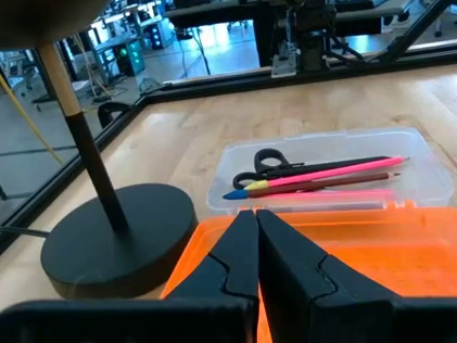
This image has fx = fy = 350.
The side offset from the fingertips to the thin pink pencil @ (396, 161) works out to 16.3cm to the right.
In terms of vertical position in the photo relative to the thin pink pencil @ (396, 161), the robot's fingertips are further down.
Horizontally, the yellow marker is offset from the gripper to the right.
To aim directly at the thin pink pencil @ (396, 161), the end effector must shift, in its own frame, down.
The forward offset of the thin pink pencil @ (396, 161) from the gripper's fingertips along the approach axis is 22.8cm.
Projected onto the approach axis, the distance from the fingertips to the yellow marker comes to 23.2cm.
